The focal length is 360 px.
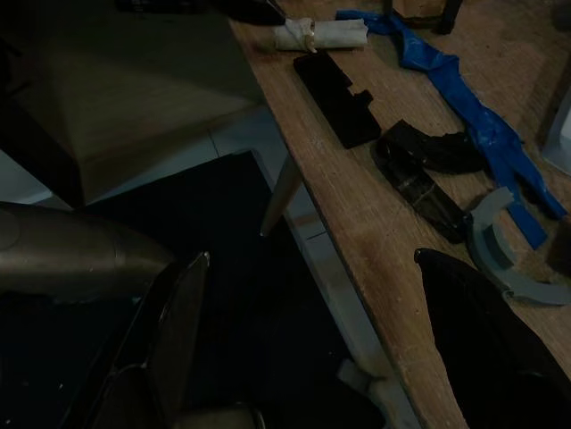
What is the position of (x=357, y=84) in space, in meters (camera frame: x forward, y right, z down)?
(0.279, 0.056, -0.097)

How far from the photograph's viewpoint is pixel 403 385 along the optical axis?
188 mm

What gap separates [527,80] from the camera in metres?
0.28

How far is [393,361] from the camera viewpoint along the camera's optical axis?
19.3 centimetres

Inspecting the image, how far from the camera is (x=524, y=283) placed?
0.20m

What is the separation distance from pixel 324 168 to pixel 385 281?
0.283 feet

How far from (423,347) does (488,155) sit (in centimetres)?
13.8

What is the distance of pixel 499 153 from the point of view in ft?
0.80

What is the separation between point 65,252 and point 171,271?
1.038 feet

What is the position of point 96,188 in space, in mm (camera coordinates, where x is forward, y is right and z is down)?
(1028, -556, -57)

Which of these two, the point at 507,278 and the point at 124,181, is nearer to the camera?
the point at 507,278

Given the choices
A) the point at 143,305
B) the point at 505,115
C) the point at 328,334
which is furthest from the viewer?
the point at 328,334

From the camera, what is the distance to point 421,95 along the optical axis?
275mm

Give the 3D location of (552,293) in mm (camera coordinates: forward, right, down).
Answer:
(195, 148, 48)

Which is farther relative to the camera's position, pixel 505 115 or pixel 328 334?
pixel 328 334

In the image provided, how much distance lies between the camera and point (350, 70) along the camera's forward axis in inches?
11.24

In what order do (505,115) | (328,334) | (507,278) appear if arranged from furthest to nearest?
(328,334) → (505,115) → (507,278)

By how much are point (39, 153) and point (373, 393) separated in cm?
106.4

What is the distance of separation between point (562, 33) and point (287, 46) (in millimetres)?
243

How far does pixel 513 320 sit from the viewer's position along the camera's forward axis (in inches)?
2.82

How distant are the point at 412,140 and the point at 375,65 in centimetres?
8.6

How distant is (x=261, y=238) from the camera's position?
0.95 metres

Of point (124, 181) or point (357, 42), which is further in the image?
point (124, 181)
